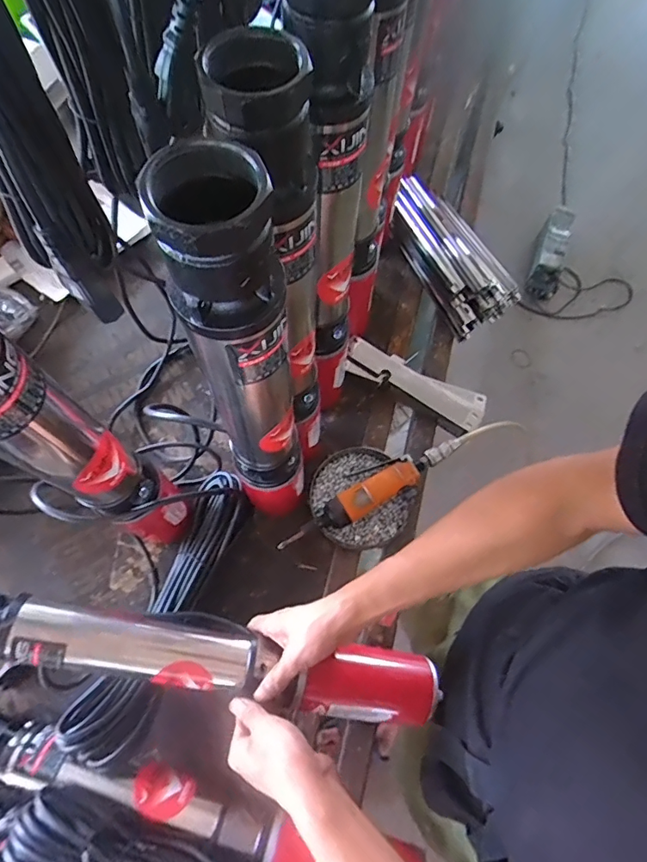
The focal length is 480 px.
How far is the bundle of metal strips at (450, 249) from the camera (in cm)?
81.7
